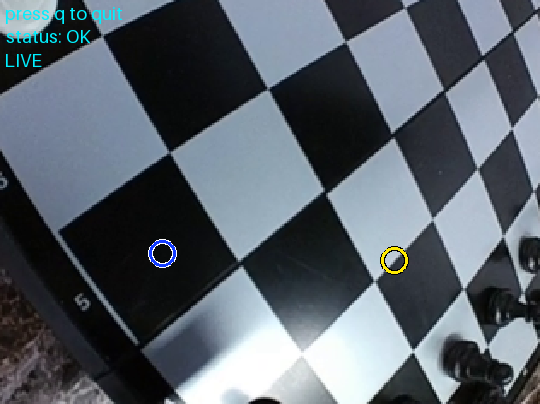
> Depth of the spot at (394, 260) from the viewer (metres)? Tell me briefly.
About 0.145 meters.
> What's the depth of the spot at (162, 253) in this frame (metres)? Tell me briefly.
Estimated at 0.110 meters.
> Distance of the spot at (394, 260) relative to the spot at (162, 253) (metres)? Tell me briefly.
Best guess: 0.073 meters.
